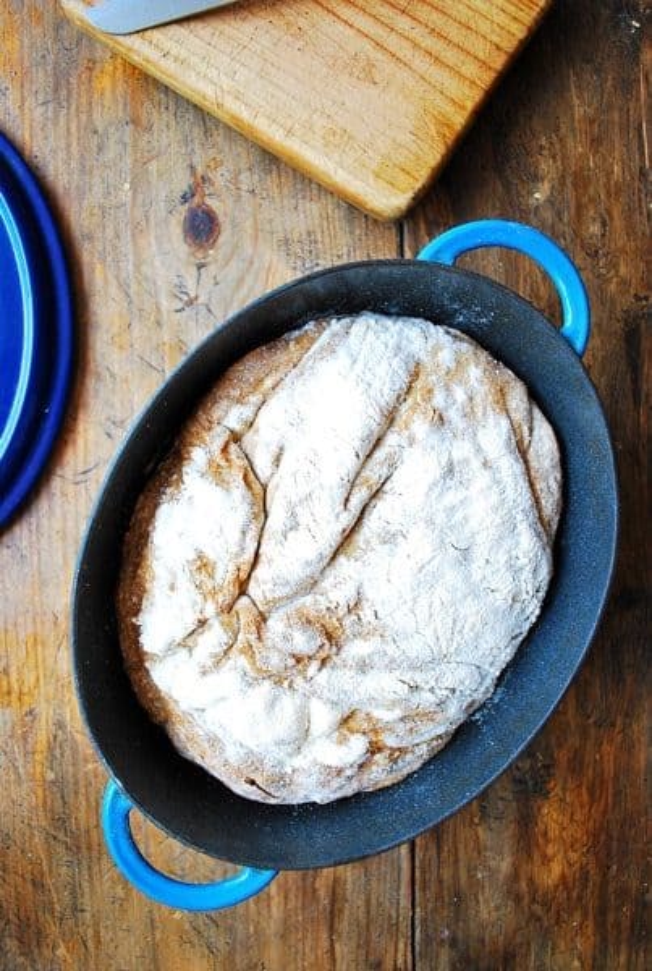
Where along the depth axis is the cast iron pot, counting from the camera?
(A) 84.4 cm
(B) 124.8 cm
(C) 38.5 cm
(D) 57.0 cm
(A)
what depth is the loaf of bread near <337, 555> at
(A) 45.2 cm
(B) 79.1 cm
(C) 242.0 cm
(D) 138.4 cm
(B)
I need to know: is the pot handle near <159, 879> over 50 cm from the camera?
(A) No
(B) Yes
(B)
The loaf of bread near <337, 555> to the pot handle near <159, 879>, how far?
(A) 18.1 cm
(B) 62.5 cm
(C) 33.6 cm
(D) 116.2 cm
(A)
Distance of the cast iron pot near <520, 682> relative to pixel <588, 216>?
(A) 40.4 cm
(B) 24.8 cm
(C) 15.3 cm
(B)
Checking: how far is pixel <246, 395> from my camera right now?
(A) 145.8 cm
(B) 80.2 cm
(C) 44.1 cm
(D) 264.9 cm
(B)
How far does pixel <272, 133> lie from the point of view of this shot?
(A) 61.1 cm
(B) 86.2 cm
(B)
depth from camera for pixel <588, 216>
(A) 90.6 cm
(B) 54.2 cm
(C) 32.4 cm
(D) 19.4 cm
(A)
